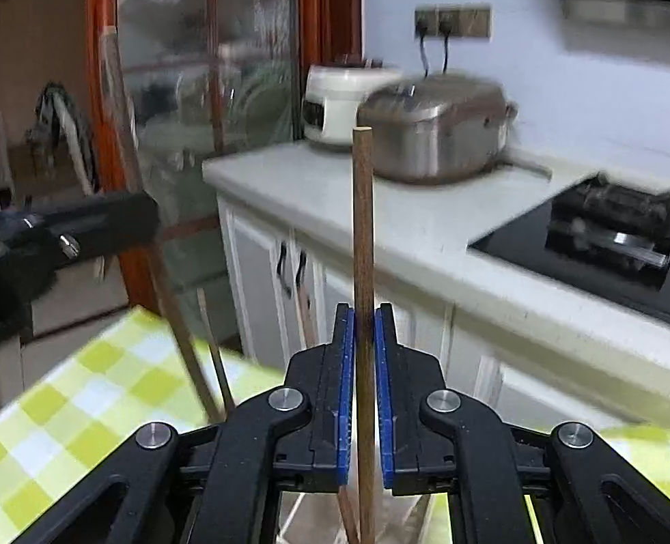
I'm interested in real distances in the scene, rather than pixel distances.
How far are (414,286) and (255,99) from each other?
0.96 metres

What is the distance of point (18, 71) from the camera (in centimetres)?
342.5

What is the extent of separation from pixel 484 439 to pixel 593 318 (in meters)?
0.42

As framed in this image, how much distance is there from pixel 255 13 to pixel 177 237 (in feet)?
2.49

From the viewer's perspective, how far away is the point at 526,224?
631 millimetres

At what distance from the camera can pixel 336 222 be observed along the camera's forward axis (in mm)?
688

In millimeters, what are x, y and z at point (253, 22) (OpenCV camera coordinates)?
(-274, -777, 1152)

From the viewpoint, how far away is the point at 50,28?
11.325 ft

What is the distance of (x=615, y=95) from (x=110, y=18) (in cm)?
125.1

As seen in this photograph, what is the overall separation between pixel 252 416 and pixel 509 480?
0.05 meters

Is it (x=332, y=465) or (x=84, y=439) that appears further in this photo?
(x=84, y=439)

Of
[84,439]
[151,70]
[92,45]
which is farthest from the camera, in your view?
[151,70]

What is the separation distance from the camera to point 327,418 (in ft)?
0.27

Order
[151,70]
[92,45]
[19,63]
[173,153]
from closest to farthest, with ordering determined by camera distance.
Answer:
[92,45], [151,70], [173,153], [19,63]

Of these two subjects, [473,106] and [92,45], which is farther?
[92,45]

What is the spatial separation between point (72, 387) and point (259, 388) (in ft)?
0.84

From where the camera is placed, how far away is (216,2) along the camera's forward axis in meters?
1.04

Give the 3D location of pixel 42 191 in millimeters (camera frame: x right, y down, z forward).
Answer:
(-3246, -758, 3786)

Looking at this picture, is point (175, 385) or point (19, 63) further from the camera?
point (19, 63)

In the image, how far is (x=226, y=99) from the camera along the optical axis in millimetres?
1212

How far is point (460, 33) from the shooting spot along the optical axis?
97.2cm

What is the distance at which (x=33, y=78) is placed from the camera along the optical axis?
11.797 feet

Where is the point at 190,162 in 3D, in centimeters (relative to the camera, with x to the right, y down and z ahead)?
(-44.9, -32.6, 121.2)
